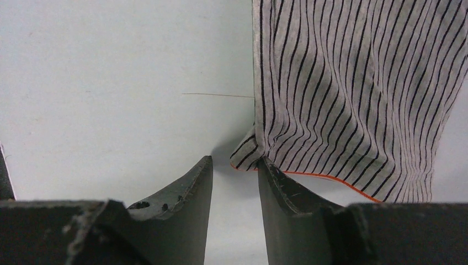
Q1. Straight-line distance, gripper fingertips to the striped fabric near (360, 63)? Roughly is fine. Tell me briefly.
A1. The striped fabric lies roughly 10 centimetres from the fingertips.

